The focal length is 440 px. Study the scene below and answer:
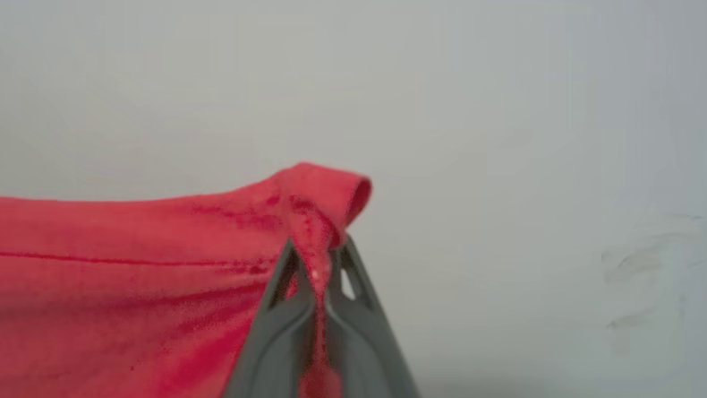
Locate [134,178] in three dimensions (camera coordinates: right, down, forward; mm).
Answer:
(-215, -21, 410)

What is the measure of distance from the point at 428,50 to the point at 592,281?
1.046 feet

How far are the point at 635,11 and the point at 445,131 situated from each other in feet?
0.573

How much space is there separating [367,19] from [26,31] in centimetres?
28.6

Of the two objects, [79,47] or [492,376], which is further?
[492,376]

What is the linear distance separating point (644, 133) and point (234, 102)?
0.374 meters

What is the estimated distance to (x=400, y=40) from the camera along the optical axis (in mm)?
370

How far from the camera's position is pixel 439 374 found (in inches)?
22.15

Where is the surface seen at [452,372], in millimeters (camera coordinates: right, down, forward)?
(125, 221, 561)

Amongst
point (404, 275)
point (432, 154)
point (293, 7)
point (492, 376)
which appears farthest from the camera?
point (492, 376)

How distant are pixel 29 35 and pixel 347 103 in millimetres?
277

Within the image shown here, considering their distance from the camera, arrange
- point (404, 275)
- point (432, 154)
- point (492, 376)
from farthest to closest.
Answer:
point (492, 376)
point (404, 275)
point (432, 154)

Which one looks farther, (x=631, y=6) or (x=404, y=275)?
(x=404, y=275)

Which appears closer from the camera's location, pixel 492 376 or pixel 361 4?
pixel 361 4

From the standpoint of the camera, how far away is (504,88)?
1.291 feet

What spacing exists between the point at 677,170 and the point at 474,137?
204 mm

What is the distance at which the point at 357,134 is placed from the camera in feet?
1.329

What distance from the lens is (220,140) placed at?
1.307 feet

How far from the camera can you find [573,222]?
46.1 centimetres

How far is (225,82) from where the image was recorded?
375 millimetres

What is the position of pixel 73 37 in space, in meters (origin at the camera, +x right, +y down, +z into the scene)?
(-0.235, -0.137, 0.348)

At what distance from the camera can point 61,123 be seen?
380 mm

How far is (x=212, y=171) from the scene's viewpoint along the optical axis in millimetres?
411
